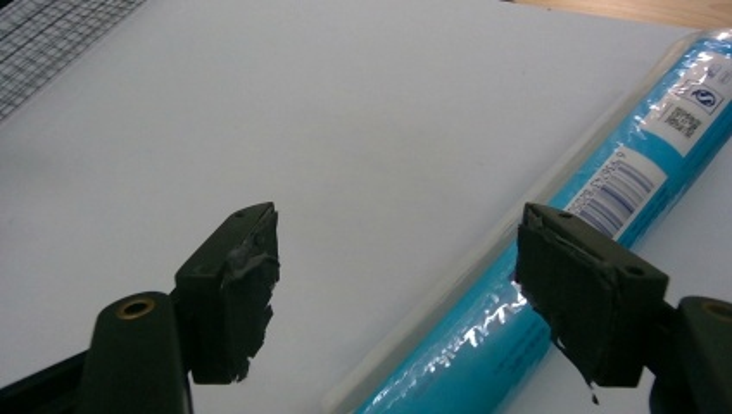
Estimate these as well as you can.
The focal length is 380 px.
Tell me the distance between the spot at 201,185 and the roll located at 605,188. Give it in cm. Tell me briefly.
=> Straight line: 25.8 cm.
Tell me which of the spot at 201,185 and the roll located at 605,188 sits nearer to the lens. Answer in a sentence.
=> The roll located at 605,188 is in front.
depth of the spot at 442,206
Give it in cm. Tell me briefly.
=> Maybe 24.7 cm.
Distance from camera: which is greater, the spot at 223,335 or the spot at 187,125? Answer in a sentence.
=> I'd go with the spot at 187,125.
